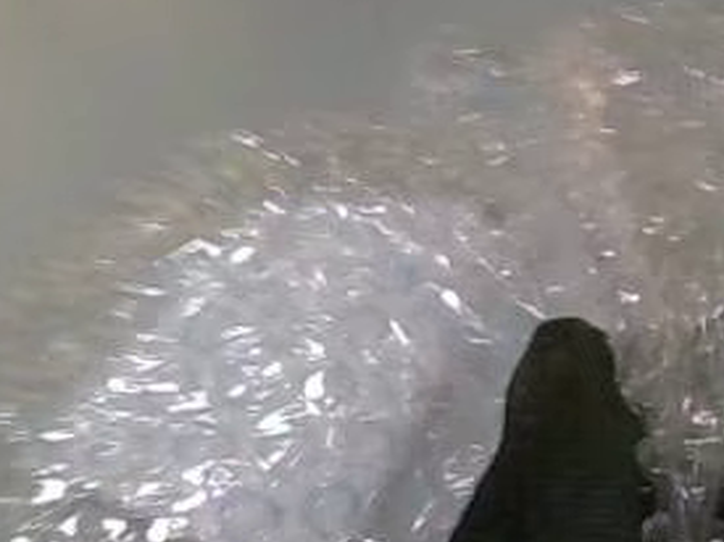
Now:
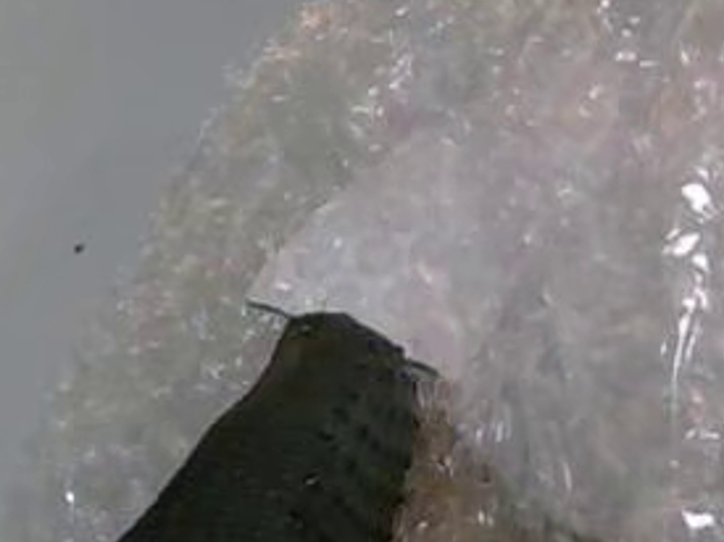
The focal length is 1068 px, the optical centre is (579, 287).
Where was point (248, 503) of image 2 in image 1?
on the gripper
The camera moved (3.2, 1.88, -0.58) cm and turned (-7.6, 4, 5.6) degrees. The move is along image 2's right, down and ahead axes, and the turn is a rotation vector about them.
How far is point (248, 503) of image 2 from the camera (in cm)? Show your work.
In image 1: it moves with the camera, so can't triangulate
Depth ≈ 6.9 cm
